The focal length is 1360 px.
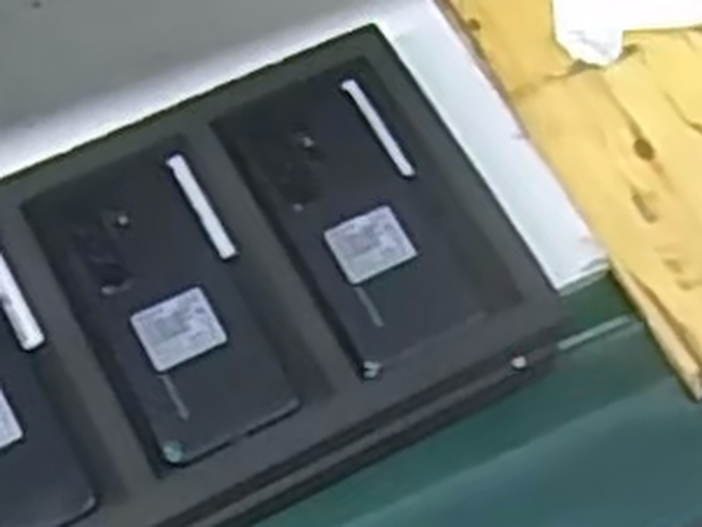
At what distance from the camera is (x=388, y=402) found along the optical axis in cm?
72.6

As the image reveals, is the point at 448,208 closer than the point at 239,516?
No

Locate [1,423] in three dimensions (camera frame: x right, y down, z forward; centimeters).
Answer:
(-18.1, 8.3, 70.3)

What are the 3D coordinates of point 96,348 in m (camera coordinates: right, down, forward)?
(-0.136, 0.045, 0.726)

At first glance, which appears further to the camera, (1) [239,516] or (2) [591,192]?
(2) [591,192]

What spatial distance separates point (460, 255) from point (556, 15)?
22.8 centimetres

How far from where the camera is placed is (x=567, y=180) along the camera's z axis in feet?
2.79

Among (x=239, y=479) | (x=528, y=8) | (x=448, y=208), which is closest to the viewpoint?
(x=239, y=479)

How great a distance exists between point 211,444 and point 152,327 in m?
0.07

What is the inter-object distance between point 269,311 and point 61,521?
15.6cm

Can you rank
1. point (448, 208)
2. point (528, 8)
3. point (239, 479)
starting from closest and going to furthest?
point (239, 479), point (448, 208), point (528, 8)

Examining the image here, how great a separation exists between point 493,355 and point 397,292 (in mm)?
63

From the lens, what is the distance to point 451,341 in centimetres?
74.1

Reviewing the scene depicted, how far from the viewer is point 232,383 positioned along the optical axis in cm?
71.9

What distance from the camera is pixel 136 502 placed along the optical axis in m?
0.68

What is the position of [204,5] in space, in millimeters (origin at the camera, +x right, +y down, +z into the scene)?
(-95, -167, 884)

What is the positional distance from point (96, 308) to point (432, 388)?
0.613 ft

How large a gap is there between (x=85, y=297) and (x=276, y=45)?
0.739 ft

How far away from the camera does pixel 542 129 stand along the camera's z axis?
0.87 m

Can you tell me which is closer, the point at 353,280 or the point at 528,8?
the point at 353,280

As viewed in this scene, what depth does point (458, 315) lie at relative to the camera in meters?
0.75

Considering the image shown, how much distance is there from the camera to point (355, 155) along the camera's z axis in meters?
0.79

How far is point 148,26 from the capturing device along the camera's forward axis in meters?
0.87
